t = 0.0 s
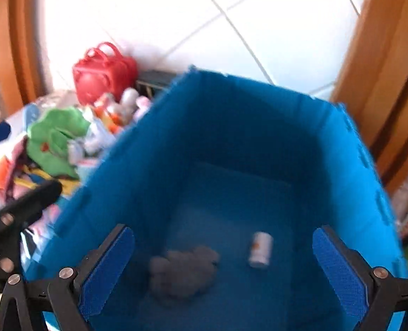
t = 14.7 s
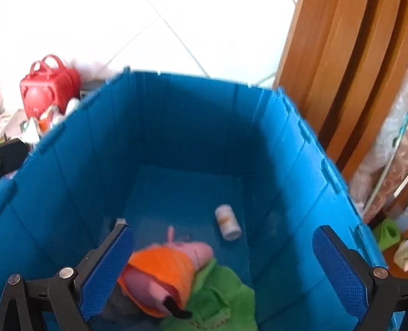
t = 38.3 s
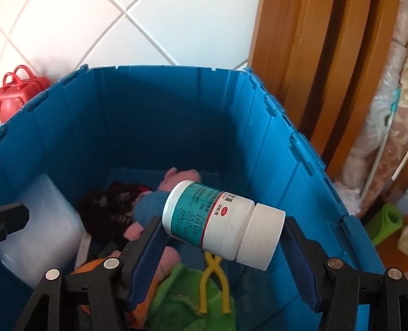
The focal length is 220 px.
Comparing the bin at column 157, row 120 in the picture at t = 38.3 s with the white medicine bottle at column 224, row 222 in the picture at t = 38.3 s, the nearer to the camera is the white medicine bottle.
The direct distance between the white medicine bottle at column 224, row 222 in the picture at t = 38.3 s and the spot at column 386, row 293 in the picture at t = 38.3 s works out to 3.0 inches.
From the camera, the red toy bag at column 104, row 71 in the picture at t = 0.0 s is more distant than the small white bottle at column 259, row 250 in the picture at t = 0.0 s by 8.3 inches.
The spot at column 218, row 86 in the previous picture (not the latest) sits 20.3 inches from the camera.
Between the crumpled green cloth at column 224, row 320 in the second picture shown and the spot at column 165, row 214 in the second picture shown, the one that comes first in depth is the crumpled green cloth at column 224, row 320 in the second picture shown.
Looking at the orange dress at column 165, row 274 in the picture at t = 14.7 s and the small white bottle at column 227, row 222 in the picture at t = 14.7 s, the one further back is the small white bottle.
